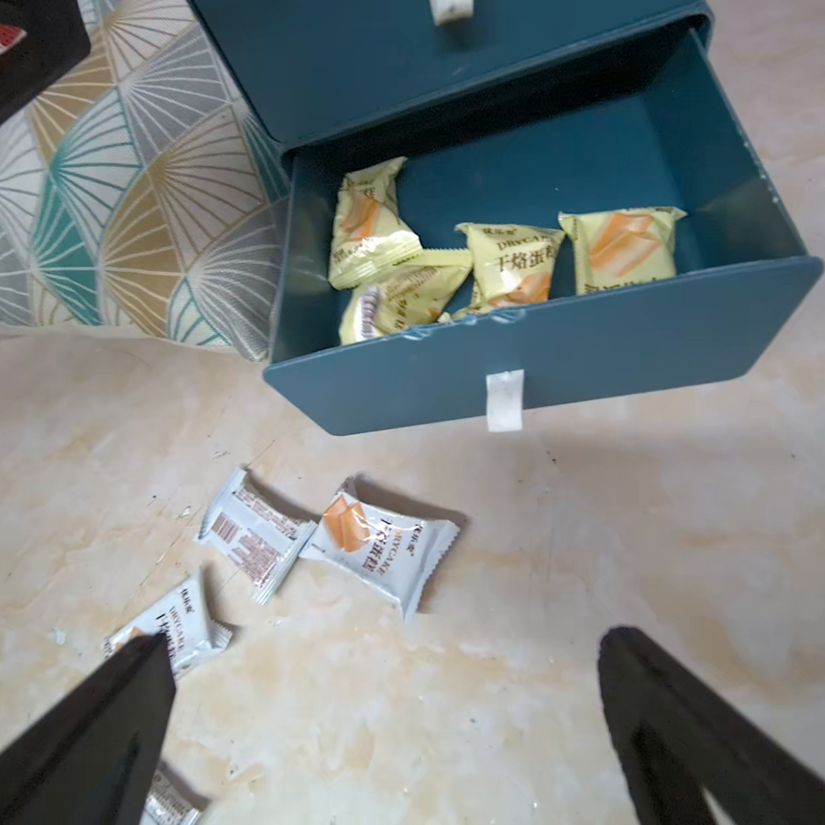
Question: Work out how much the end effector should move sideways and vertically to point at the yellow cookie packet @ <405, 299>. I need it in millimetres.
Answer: 11 right / 31 up

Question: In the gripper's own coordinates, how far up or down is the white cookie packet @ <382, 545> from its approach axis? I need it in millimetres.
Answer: 99 down

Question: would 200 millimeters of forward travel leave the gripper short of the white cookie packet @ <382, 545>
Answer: Nope

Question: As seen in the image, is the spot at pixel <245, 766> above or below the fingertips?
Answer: Below

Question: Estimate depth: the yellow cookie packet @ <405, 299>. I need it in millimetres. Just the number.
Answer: 223

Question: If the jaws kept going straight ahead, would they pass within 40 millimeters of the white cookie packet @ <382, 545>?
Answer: Nope

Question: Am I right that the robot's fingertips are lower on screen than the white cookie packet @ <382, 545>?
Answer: Yep

